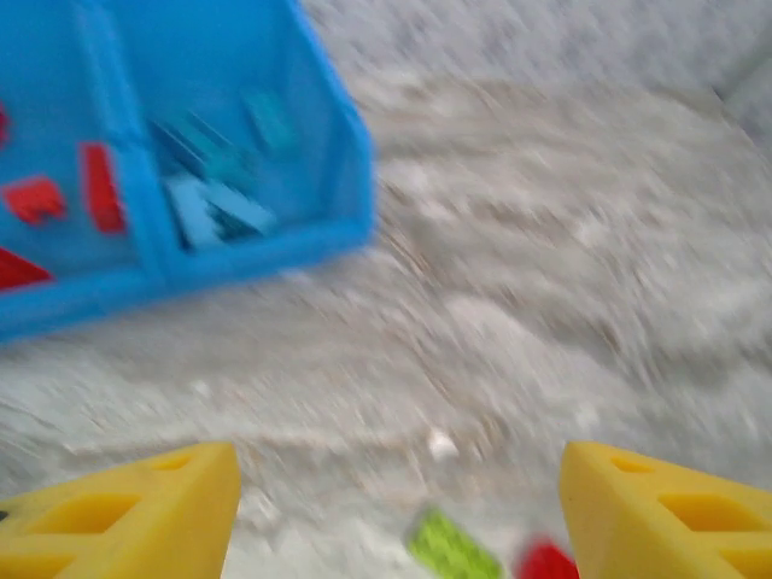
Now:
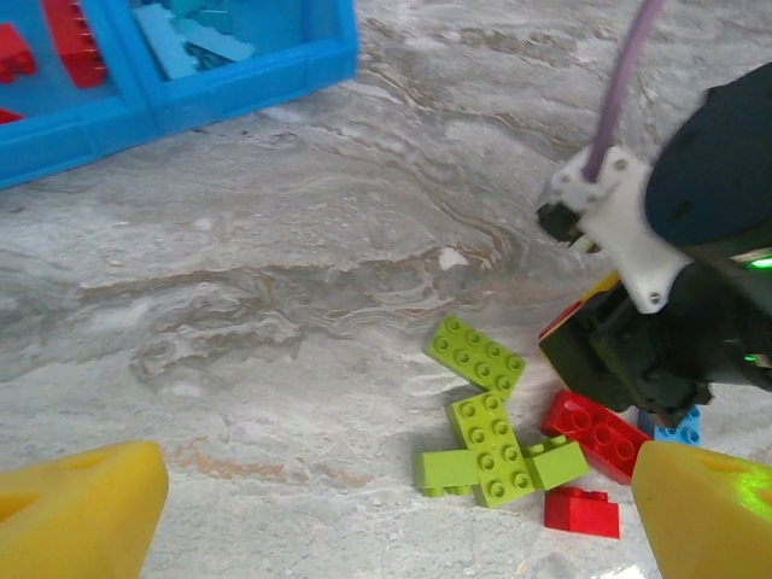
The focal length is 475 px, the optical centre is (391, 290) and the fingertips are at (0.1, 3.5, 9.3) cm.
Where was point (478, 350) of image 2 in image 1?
[458, 553]
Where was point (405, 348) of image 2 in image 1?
[386, 542]
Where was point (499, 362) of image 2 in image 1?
[479, 568]
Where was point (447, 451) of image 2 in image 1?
out of view
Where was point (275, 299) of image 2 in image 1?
[261, 477]
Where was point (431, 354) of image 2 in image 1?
[411, 552]
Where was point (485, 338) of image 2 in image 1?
[466, 538]
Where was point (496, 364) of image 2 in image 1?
[475, 570]
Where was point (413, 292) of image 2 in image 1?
[398, 477]
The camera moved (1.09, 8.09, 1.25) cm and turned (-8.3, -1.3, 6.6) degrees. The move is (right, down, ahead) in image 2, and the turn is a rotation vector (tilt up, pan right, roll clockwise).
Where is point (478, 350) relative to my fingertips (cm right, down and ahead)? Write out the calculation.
Match in image 1: (458, 553)
Lens distortion: small
Without the rotation = (458, 553) rotated by (8.3, 1.3, -6.6) degrees = (489, 461)
Parallax in y = 461 - 350 = 111 px
Pixels from centre = 461 - 290 = 171 px
Depth = (focal length * move down - pixels from centre * move ahead) / parallax = (475 * 8.09 - 171 * 1.25) / 111 = (3842.75 - 213.75) / 111 = 3629 / 111 = 32.7 cm
Right of the camera = (x - centre x) * depth / focal length = (478 - 391) * 32.7 / 475 = 6.0 cm
Down from the camera = (y - centre y) * depth / focal length = (350 - 290) * 32.7 / 475 = 4.1 cm
From the fingertips = (right, down, depth) - fingertips = (6.0, 4.1, 32.7) - (0.1, 3.5, 9.3) = (5.9, 0.6, 23.4) cm
Between the fingers? no
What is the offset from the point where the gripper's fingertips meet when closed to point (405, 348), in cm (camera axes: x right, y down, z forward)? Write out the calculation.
Match in image 1: (386, 542)
Lens distortion: small
Without the rotation = (386, 542) rotated by (8.3, 1.3, -6.6) degrees = (420, 458)
Parallax in y = 458 - 348 = 110 px
Pixels from centre = 458 - 290 = 168 px
Depth = (focal length * move down - pixels from centre * move ahead) / parallax = (475 * 8.09 - 168 * 1.25) / 110 = (3842.75 - 210) / 110 = 3632.75 / 110 = 33.0 cm
Right of the camera = (x - centre x) * depth / focal length = (405 - 391) * 33.0 / 475 = 1.0 cm
Down from the camera = (y - centre y) * depth / focal length = (348 - 290) * 33.0 / 475 = 4.0 cm
From the fingertips = (right, down, depth) - fingertips = (1.0, 4.0, 33.0) - (0.1, 3.5, 9.3) = (0.9, 0.5, 23.7) cm
Between the fingers? no
